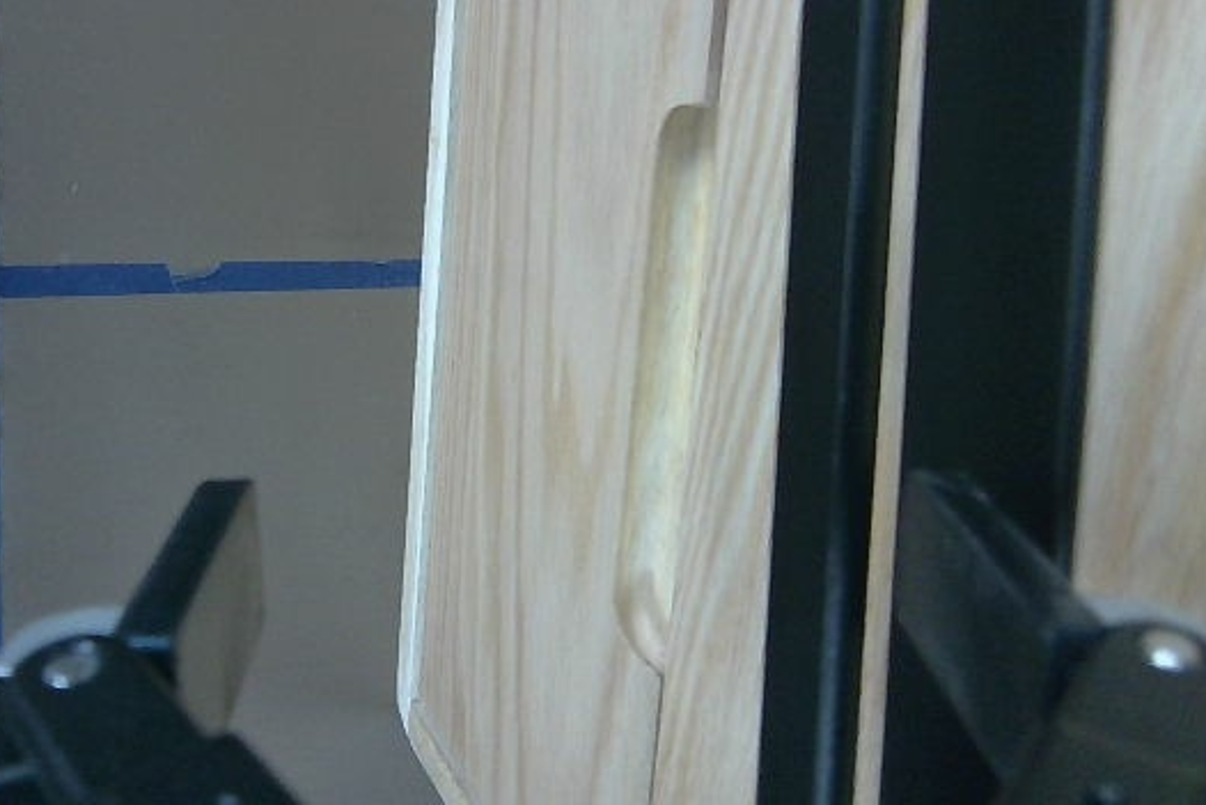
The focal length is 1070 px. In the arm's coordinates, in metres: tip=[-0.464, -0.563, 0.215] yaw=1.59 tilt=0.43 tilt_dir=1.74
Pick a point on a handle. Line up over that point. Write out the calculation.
Handle: at (828, 347)
Where the gripper would land: (279, 284)
Gap right in the image ≈ 0.026 m
Gap up in the image ≈ 0.028 m, ignoring height (the point only appears below the landing spot because of the viewpoint)
Image right, in the arm's axes = (cos(yaw), sin(yaw)) = (cos(1.59), sin(1.59)) = (-0.019, 1.000)
Image up, in the arm's axes = (-sin(yaw), cos(yaw)) = (-1.000, -0.019)
Move = gap right × image right + gap up × image up = 0.026 × (-0.019, 1.000) + 0.028 × (-1.000, -0.019) = (-0.028, 0.025) m
New position = tip + move = (-0.464, -0.563) + (-0.028, 0.025) = (-0.492, -0.538) m
Length of the move = √((-0.028)² + 0.025²) = 0.038 m
Lined up before moving (within 0.02 m)? 0.038 ≥ 0.02, so no
